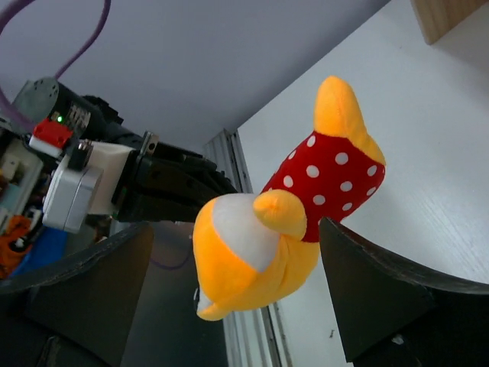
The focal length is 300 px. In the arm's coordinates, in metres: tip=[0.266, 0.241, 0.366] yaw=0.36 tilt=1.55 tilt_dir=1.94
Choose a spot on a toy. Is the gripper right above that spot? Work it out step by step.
Toy: at (257, 241)
Where the gripper would land: (418, 339)
Error right in the image ≈ -0.019 m
Error up in the image ≈ 0.016 m
Image right, in the arm's axes = (cos(yaw), sin(yaw)) = (cos(0.36), sin(0.36)) = (0.936, 0.352)
Image up, in the arm's axes = (-sin(yaw), cos(yaw)) = (-0.352, 0.936)
Move = error right × image right + error up × image up = -0.019 × (0.936, 0.352) + 0.016 × (-0.352, 0.936) = (-0.023, 0.008) m
Target = tip + move = (0.266, 0.241) + (-0.023, 0.008) = (0.243, 0.249) m
Distance to move = √((-0.023)² + 0.008²) = 0.024 m
Lined up (within 0.02 m)? 0.024 ≥ 0.02, so no
